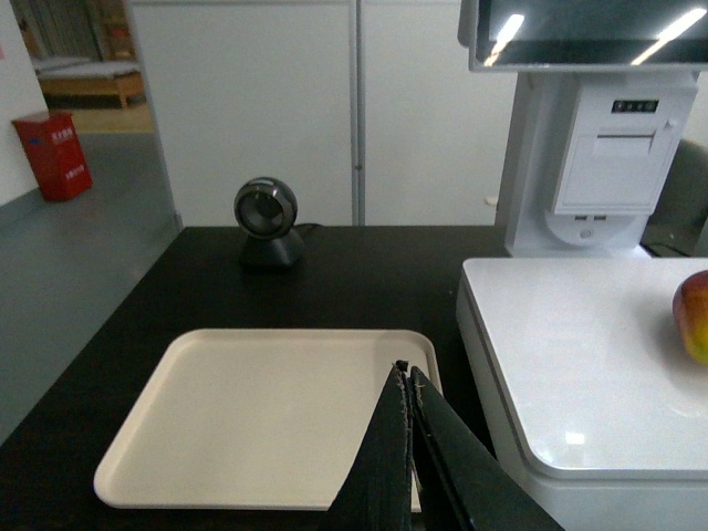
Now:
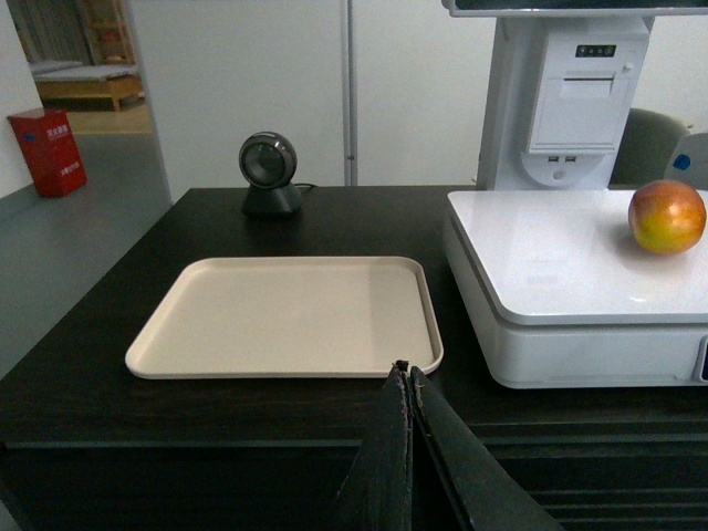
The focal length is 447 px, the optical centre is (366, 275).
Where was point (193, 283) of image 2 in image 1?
[178, 363]
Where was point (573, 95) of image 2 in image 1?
[607, 154]
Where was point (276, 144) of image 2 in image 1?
[273, 192]
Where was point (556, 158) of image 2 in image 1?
[585, 217]
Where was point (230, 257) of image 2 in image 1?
[223, 323]
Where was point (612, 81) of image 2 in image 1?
[652, 138]
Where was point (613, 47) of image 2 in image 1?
[655, 102]
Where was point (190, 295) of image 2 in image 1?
[176, 379]
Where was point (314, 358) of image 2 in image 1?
[310, 477]
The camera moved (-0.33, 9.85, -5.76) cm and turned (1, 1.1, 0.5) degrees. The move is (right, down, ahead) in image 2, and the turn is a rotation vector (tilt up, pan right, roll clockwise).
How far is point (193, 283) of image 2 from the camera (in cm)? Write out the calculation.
Same point in image 1: (178, 363)
Lens distortion: small
Without the rotation = (178, 363) rotated by (-1, -1.1, -0.5) degrees = (168, 374)
Parallax in y = 374 - 283 = 91 px
Pixels from centre = 374 - 275 = 99 px
Depth = (focal length * move down - pixels from centre * move ahead) / parallax = (447 * 9.85 - 99 * (-5.76)) / 91 = (4402.95 - (-570.24)) / 91 = 4973.19 / 91 = 54.7 cm
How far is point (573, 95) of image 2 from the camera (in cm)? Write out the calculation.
Same point in image 1: (607, 154)
Lens distortion: small
Without the rotation = (607, 154) rotated by (-1, -1.1, -0.5) degrees = (594, 161)
Parallax in y = 161 - 95 = 66 px
Pixels from centre = 161 - 275 = -114 px
Depth = (focal length * move down - pixels from centre * move ahead) / parallax = (447 * 9.85 - (-114) * (-5.76)) / 66 = (4402.95 - 656.64) / 66 = 3746.31 / 66 = 56.8 cm
